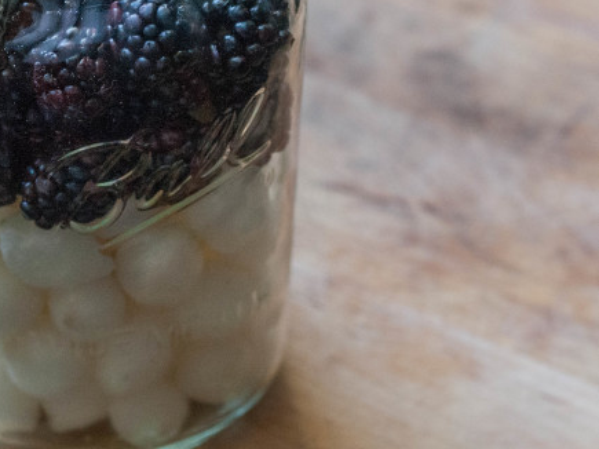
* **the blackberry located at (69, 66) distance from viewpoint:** 0.42 metres
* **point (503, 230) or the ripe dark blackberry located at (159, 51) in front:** the ripe dark blackberry located at (159, 51)
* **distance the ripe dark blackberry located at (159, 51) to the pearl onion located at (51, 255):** 0.06 metres
